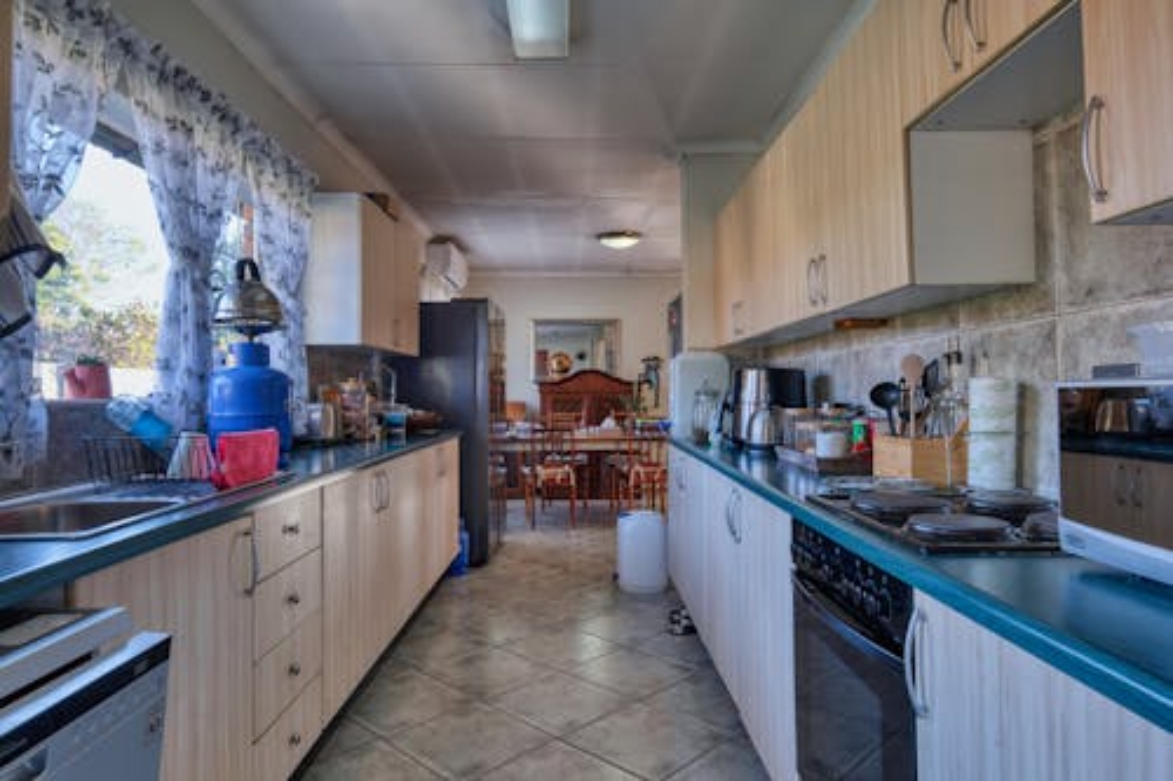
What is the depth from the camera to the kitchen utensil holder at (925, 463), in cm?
170.9
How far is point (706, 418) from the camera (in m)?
3.32
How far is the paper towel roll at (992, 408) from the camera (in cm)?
152.1
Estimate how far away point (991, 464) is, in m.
1.53
